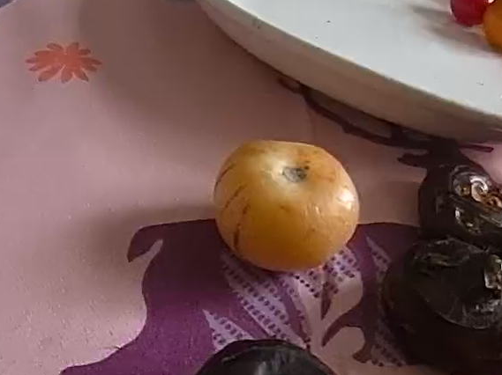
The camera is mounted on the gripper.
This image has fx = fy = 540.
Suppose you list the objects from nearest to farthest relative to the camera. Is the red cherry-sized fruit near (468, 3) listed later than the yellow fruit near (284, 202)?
yes
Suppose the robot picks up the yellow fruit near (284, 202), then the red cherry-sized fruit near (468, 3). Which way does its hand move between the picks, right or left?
right
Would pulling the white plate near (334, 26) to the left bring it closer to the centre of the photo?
yes
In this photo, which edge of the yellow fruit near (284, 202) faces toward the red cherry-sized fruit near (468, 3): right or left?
right
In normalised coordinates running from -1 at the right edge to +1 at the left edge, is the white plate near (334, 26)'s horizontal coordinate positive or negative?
negative
